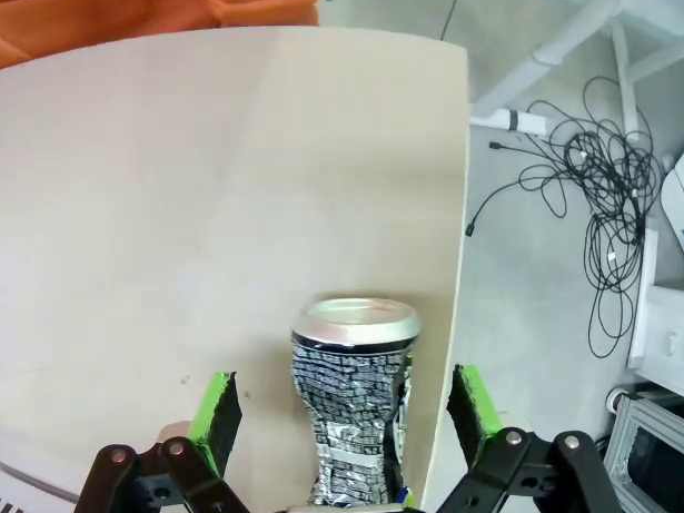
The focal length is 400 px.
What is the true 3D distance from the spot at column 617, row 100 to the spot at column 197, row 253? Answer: 54.9 inches.
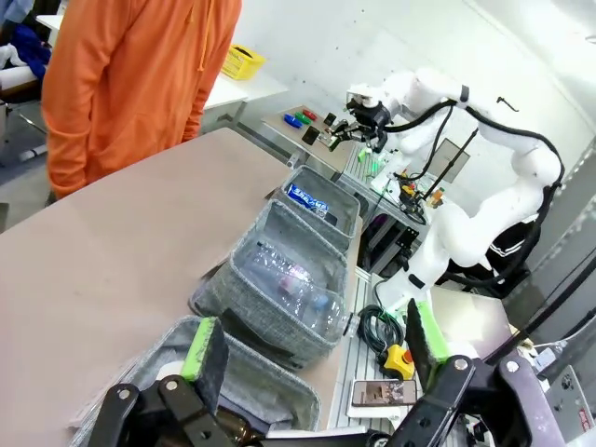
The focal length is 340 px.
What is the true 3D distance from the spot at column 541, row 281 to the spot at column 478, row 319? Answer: 91.4 inches.
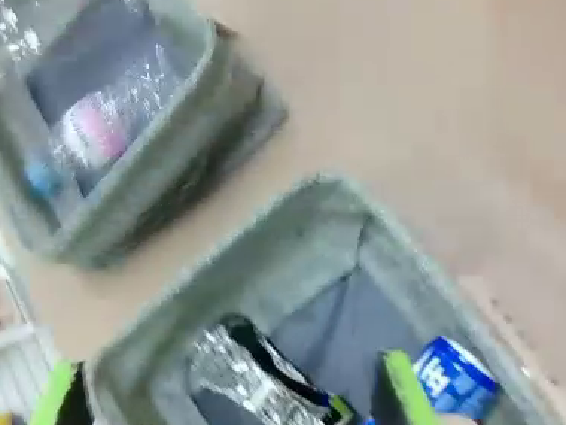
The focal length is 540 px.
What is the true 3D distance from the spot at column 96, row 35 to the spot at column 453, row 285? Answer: 16.7 inches.
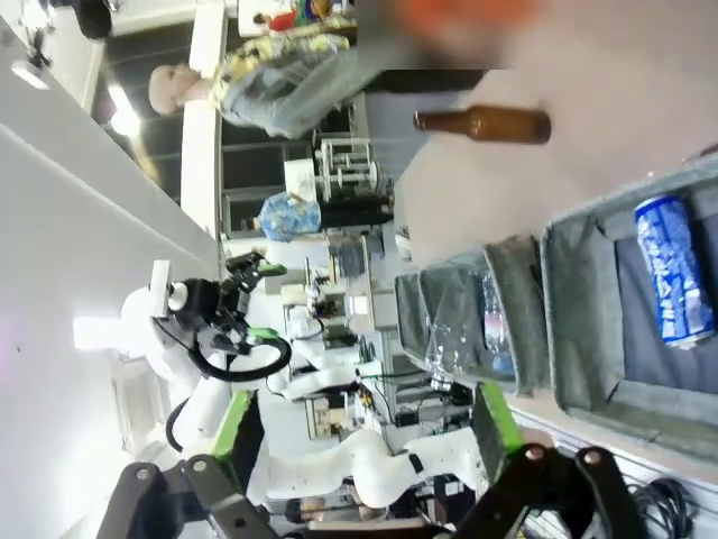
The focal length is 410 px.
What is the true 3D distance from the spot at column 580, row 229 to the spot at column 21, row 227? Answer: 91.4 inches.
